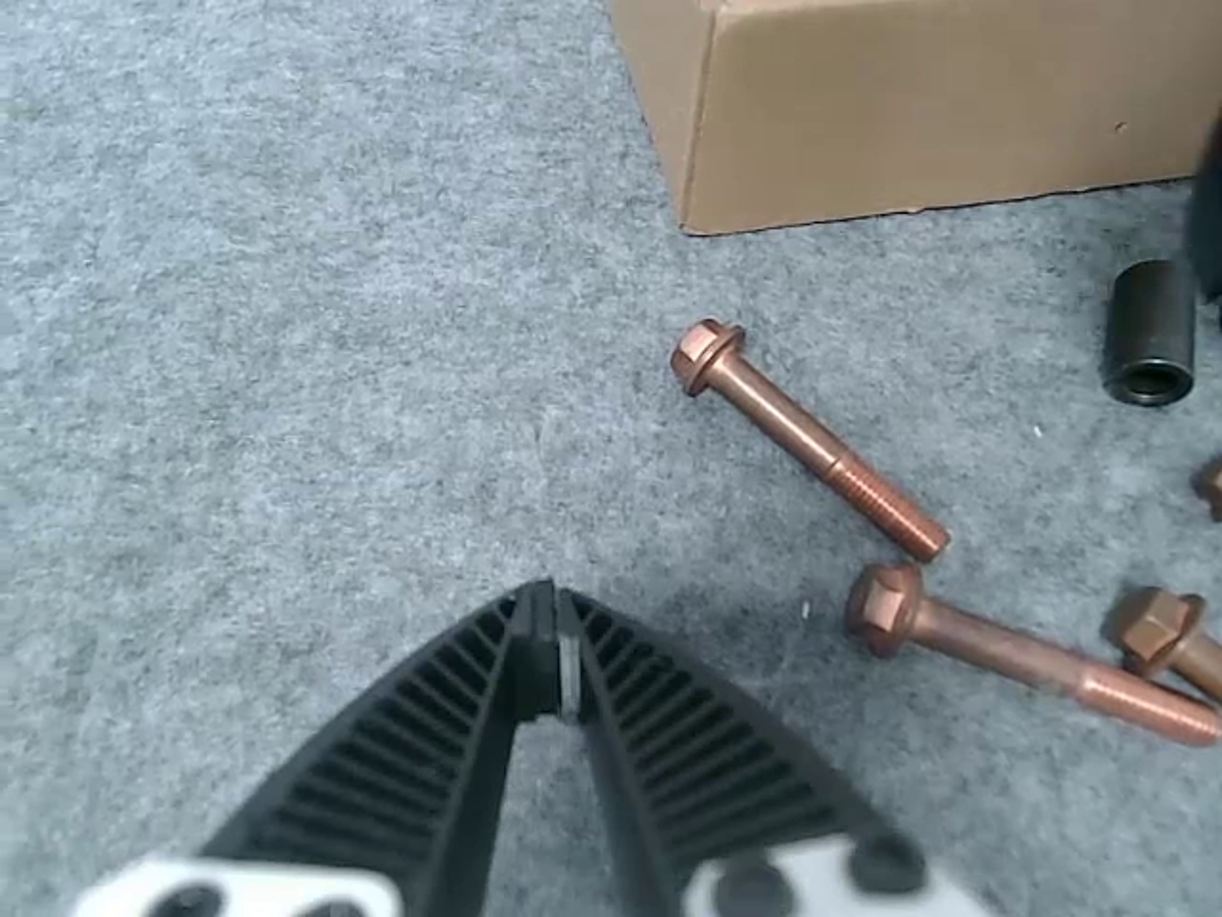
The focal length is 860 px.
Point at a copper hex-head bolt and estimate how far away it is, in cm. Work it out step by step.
Pixel: (1156, 629)
Edge pixels: (1160, 674), (1185, 595)
Size in pixels = √((1185 - 1160)² + (674 - 595)²) = 83 px
Physical size ≈ 1.7 cm
Distance = focal length · physical size / size in pixels = 860 · 1.7 / 83 = 17.6 cm
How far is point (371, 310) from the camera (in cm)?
22.2
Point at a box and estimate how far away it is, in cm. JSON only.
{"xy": [795, 109], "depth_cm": 20.6}
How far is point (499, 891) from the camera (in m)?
0.159
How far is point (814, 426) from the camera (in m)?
0.199
